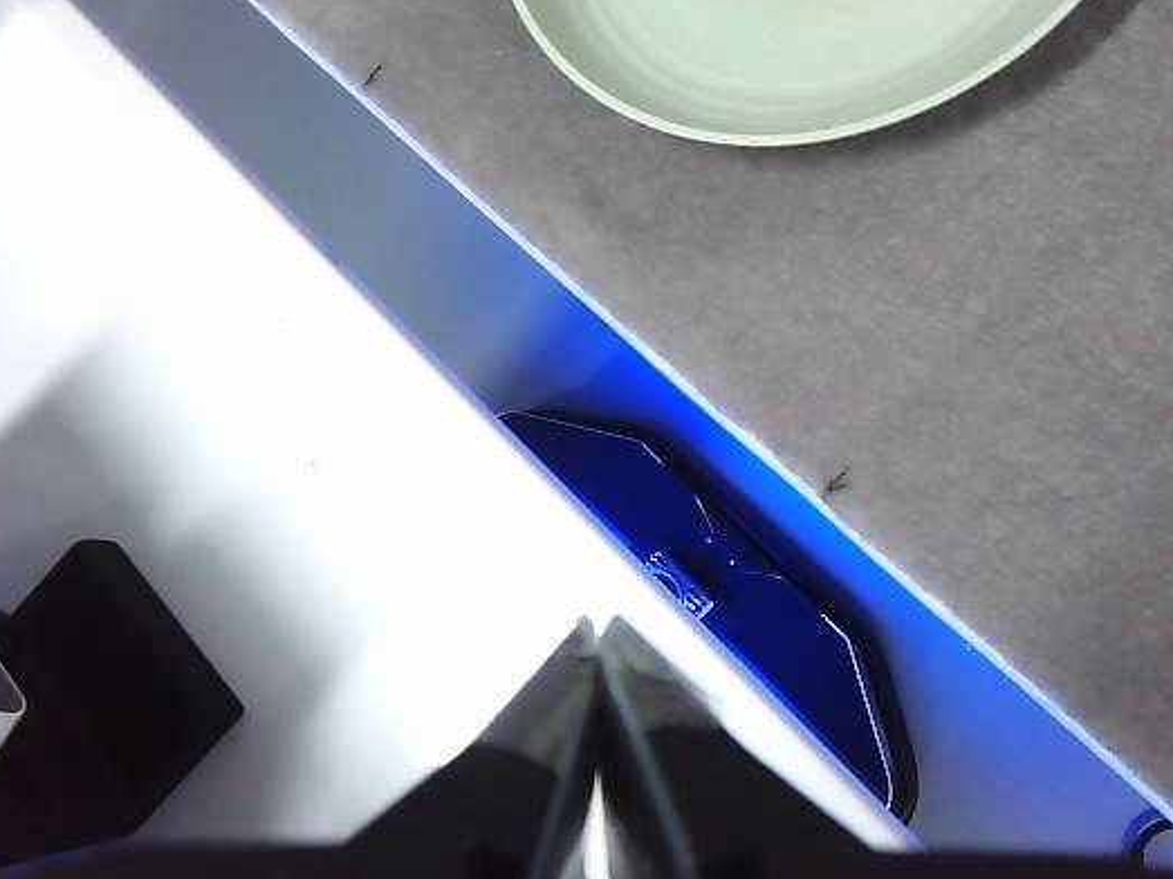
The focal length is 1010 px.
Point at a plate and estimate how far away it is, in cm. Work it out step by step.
Position in the image: (714, 41)
Edges: (530, 32), (1046, 32)
Size in the image = 1046 - 530 = 516 px
Actual size ~ 15.3 cm
Depth = focal length * actual size / size in the image = 1010 * 15.3 / 516 = 29.9 cm
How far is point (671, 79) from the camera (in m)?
0.322
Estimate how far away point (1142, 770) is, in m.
0.264
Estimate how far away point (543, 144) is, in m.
0.341
